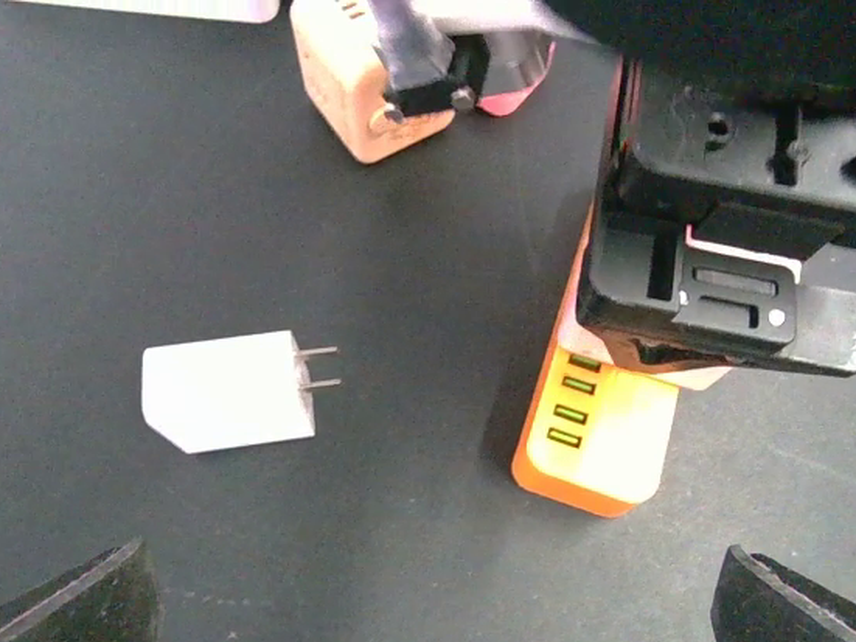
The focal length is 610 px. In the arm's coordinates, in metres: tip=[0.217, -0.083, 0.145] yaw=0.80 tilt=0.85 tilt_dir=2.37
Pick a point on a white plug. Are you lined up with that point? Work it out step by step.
White plug: at (235, 392)
Where the gripper would land if lowered vertically: (438, 617)
Error right in the image ≈ -0.069 m
Error up in the image ≈ 0.068 m
Image right, in the arm's axes = (cos(yaw), sin(yaw)) = (cos(0.80), sin(0.80)) = (0.697, 0.717)
Image up, in the arm's axes = (-sin(yaw), cos(yaw)) = (-0.717, 0.697)
Move = error right × image right + error up × image up = -0.069 × (0.697, 0.717) + 0.068 × (-0.717, 0.697) = (-0.097, -0.002) m
New position = tip + move = (0.217, -0.083) + (-0.097, -0.002) = (0.120, -0.085) m
Length of the move = √((-0.097)² + (-0.002)²) = 0.097 m
Lined up (within 0.02 m)? 0.097 ≥ 0.02, so no
